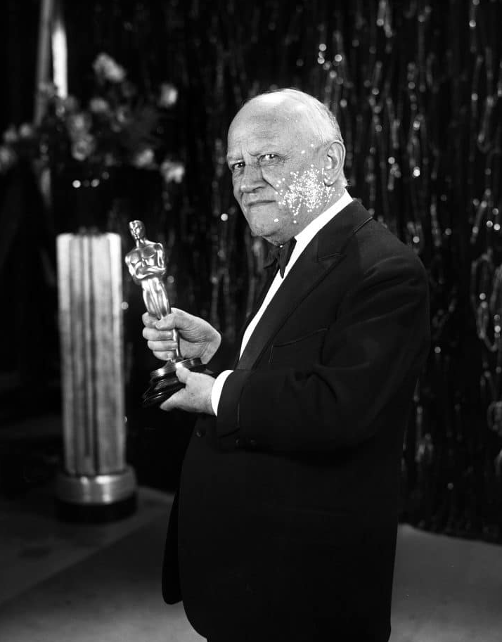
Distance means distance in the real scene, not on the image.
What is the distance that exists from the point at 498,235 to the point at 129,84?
5.77 ft

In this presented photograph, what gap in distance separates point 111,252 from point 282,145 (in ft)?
7.87

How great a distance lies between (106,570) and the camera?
10.7ft

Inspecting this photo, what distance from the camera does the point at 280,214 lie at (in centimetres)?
139

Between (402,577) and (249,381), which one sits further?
(402,577)

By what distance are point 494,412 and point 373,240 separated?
2261mm

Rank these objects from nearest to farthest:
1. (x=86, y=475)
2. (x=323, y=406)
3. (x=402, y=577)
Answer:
(x=323, y=406) → (x=402, y=577) → (x=86, y=475)

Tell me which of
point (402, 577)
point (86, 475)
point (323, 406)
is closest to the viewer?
point (323, 406)

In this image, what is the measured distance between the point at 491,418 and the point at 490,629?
3.12ft

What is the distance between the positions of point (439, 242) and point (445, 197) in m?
0.20

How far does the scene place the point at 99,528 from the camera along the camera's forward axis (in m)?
3.71

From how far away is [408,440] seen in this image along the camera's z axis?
3.55 m

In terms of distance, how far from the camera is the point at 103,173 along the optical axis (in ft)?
11.9

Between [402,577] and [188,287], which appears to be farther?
[188,287]

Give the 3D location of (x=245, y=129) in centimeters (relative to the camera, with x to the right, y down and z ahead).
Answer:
(-1, -33, 137)

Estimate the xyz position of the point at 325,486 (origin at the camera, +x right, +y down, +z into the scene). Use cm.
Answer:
(13, 29, 138)

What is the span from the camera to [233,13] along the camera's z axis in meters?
3.76

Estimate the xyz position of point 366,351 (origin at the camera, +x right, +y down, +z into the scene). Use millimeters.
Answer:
(179, 48, 1231)

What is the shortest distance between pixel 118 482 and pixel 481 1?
8.73 feet

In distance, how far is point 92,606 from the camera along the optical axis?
2.94m

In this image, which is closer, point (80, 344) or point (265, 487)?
point (265, 487)

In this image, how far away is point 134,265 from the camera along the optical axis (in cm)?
144

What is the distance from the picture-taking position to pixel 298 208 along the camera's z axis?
1.39m
